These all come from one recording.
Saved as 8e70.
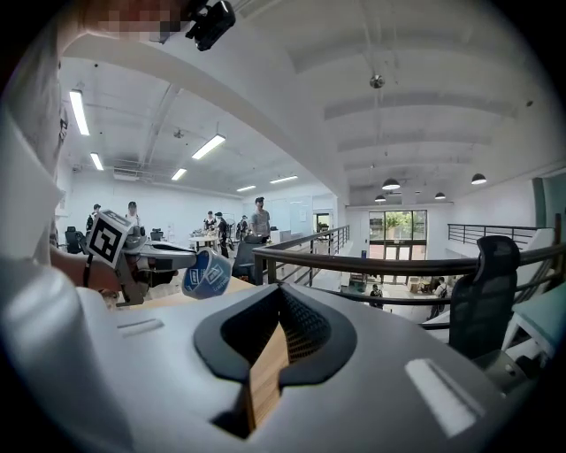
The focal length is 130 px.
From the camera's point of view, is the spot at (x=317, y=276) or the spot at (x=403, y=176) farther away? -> The spot at (x=403, y=176)
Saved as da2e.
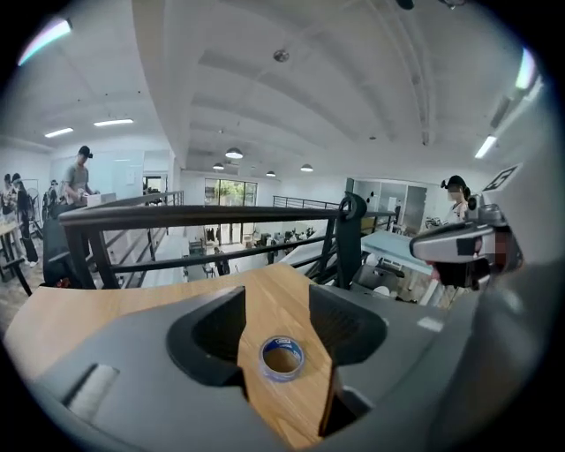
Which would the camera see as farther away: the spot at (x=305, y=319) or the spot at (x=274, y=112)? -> The spot at (x=274, y=112)
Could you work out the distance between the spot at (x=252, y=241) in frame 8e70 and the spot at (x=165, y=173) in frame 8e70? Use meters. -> 5.69 metres
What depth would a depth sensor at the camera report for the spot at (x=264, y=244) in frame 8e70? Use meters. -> 2.14 metres
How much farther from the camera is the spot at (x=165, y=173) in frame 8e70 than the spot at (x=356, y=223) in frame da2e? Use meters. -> 3.64 metres
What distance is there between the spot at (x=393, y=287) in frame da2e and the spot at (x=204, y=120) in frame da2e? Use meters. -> 5.87 metres
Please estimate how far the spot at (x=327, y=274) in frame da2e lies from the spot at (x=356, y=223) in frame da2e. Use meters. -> 0.59 metres
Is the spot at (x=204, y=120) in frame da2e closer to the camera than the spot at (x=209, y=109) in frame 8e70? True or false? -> False
